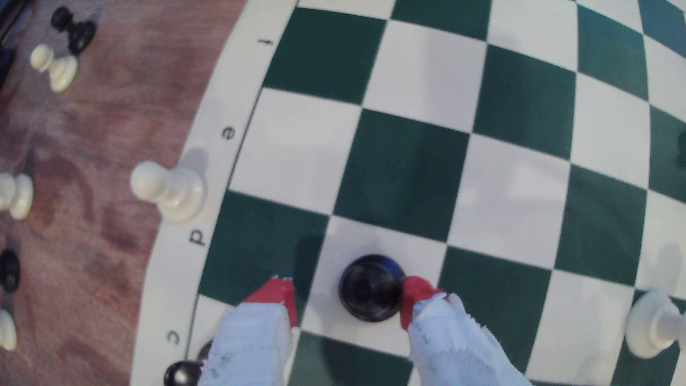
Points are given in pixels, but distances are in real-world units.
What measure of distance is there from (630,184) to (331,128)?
0.361 ft

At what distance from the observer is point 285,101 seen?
146 millimetres

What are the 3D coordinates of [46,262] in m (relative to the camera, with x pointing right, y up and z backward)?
(-0.137, -0.027, -0.142)

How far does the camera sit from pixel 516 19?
0.484 feet

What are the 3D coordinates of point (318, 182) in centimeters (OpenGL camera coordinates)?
(-1.3, 0.6, -14.0)

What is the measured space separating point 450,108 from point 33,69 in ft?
0.722

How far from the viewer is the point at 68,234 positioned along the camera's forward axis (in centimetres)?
14.3

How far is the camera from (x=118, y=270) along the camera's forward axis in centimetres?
13.9

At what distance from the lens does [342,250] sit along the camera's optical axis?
135 mm

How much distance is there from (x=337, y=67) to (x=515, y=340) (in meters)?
0.109

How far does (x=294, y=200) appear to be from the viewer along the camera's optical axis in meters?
0.139

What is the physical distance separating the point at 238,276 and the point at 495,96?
104 millimetres

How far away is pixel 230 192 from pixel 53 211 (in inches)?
3.61

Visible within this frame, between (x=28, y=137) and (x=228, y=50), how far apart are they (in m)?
0.121

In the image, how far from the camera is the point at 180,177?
0.439ft

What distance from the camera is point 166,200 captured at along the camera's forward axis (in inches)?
5.13

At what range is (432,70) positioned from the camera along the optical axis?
14.5 centimetres

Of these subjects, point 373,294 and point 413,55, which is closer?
point 373,294

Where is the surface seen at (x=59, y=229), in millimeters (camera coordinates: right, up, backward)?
(-128, -12, -144)
